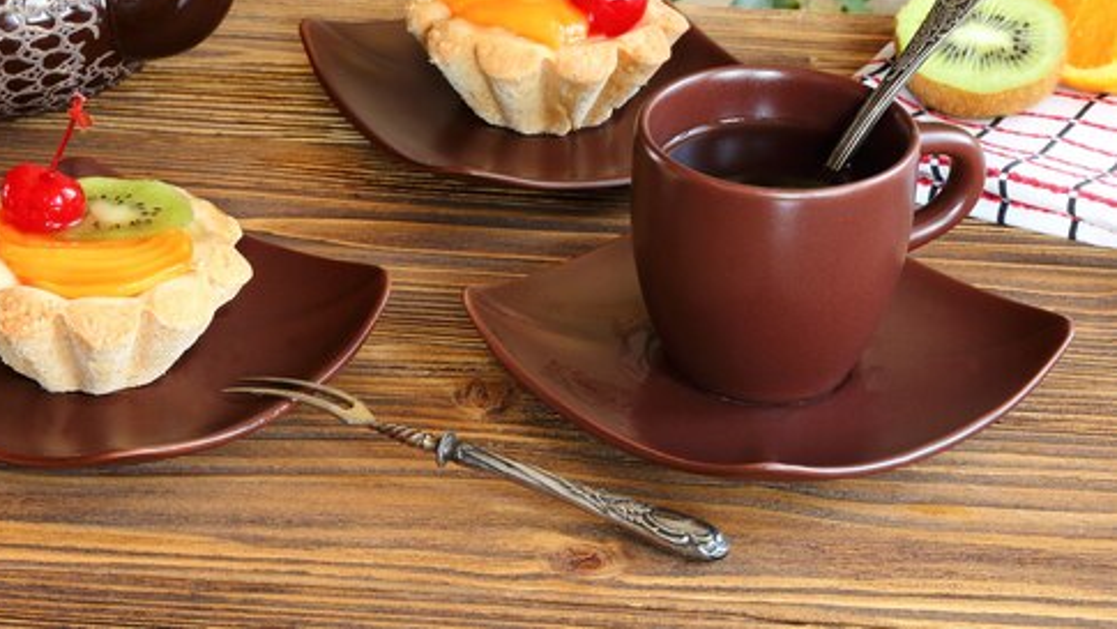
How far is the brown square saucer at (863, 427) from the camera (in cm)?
88.2
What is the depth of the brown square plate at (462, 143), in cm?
102.8
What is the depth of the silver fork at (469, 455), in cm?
85.2
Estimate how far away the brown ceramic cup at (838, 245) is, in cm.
86.7
